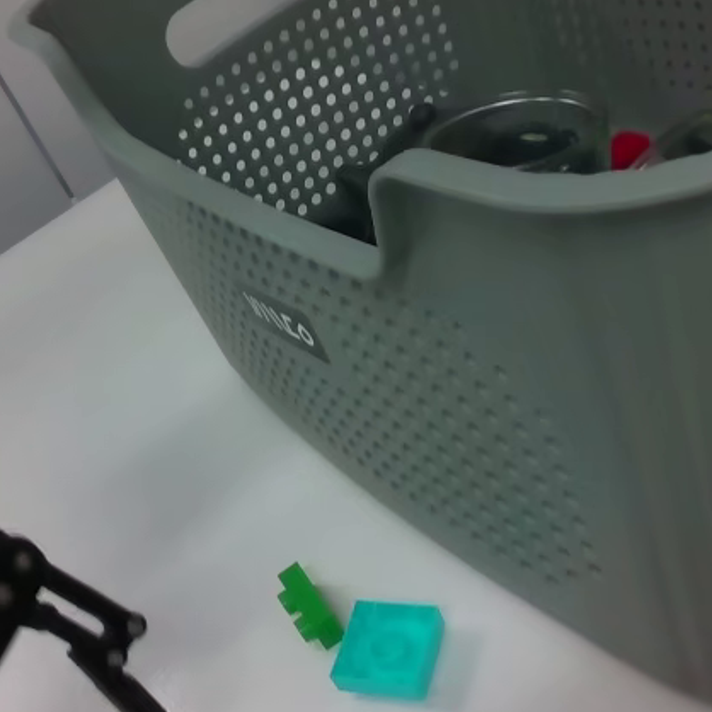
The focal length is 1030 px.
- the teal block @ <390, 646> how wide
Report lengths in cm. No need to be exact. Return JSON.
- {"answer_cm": 3}
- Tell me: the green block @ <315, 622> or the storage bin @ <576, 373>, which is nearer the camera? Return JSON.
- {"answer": "storage bin"}
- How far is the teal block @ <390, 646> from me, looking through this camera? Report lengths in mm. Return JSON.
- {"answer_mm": 356}
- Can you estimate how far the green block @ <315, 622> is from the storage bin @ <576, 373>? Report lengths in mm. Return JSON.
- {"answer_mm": 181}
